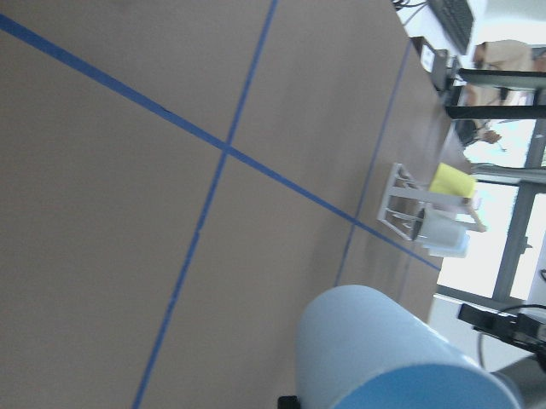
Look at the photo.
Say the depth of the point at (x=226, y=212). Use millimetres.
495 mm
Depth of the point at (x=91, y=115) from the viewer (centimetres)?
34.3 cm
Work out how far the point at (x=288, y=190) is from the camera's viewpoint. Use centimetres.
59.0 cm
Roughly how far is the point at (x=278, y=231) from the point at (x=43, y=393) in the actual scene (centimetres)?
34.4 cm
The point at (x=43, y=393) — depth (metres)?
0.350 m
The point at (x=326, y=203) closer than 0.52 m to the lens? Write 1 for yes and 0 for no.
0
